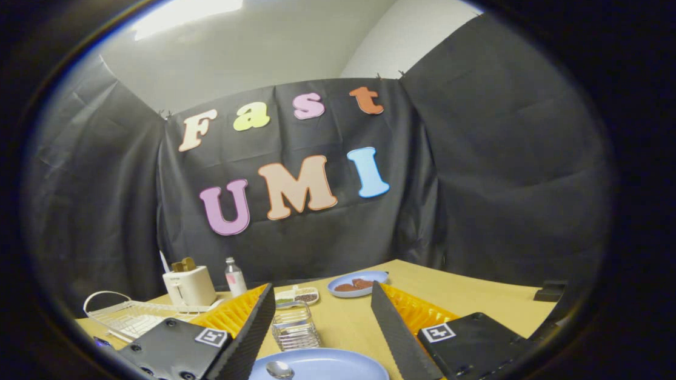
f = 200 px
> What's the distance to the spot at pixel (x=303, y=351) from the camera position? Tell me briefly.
Depth: 0.217 metres.
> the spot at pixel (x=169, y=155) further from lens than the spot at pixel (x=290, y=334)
yes
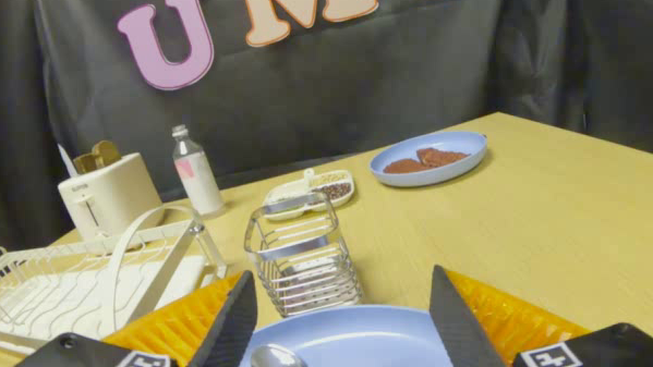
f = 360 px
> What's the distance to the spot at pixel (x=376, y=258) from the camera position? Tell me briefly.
Depth: 0.374 metres.
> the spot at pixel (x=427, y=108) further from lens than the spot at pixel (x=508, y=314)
yes
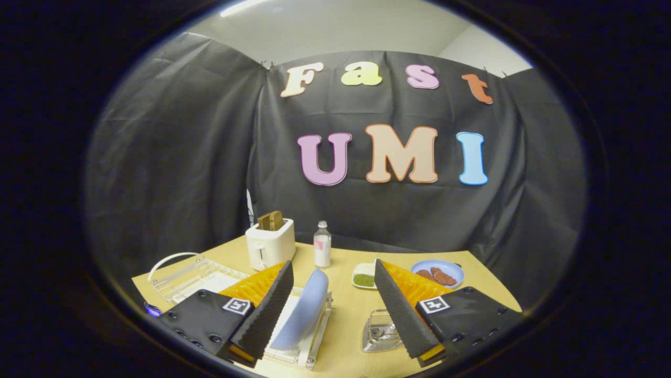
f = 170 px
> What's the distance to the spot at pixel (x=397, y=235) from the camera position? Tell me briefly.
Depth: 0.867 metres.
